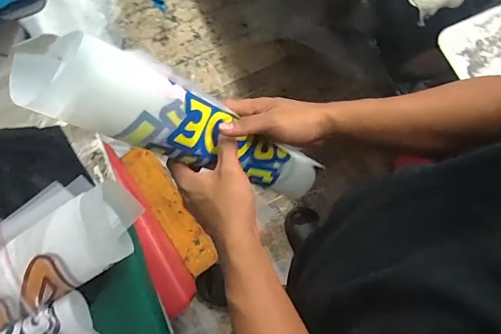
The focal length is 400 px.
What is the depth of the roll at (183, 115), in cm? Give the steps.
Edges: (12, 61), (320, 167)
Real span ≈ 35.7 cm
Span in pixels = √((320 - 12)² + (167 - 61)²) = 326 px
Distance from the camera = focal length × real span / span in pixels = 400 × 35.7 / 326 = 43.8 cm
